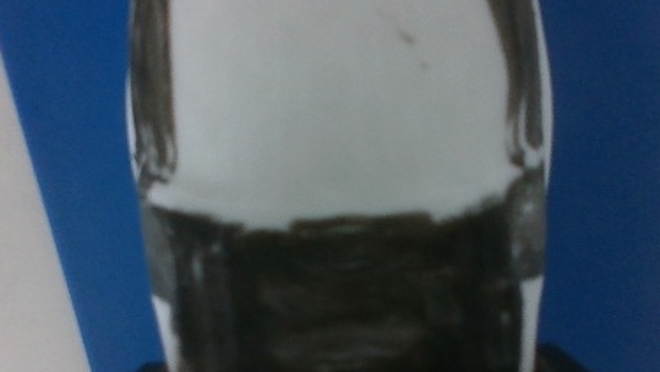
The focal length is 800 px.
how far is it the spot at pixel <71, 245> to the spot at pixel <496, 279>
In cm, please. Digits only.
7.0
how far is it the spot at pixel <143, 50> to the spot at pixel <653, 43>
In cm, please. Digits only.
7.1
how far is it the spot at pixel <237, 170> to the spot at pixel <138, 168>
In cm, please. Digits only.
1.5
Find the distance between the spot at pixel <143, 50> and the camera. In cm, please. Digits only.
8.6
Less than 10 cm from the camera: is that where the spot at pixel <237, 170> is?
Yes.
